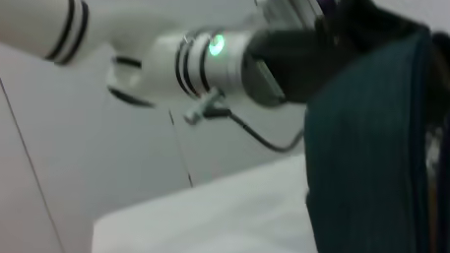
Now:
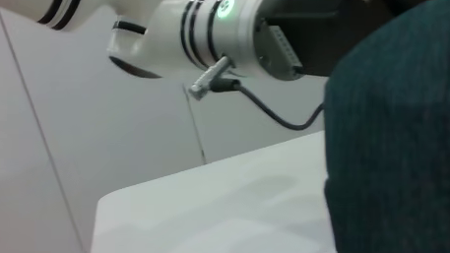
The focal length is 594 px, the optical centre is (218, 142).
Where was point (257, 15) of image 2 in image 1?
[245, 52]
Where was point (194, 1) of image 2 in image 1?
[187, 39]
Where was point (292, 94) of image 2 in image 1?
[276, 119]
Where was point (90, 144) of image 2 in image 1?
[79, 171]
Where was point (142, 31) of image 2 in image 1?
[138, 64]
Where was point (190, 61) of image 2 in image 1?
[184, 91]
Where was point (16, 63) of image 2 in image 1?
[7, 94]
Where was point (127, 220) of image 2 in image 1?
[124, 239]
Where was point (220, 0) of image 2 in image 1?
[210, 38]
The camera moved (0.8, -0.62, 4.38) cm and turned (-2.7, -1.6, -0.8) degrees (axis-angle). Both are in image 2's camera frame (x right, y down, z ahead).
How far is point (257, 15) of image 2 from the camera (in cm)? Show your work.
Same point in image 1: (245, 52)
Lens distortion: small
Corrected for the turn = (245, 52) rotated by (2.7, 1.6, 0.8) degrees = (263, 23)
Shift in y = 23 − 15 = 8 px, too small to triangulate
Depth by eye ≈ 36.4 cm
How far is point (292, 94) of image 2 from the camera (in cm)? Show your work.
Same point in image 1: (276, 119)
Lens distortion: small
Corrected for the turn = (276, 119) rotated by (2.7, 1.6, 0.8) degrees = (294, 92)
Shift in x = 294 − 292 = 2 px, too small to triangulate
Depth by eye ≈ 145.9 cm
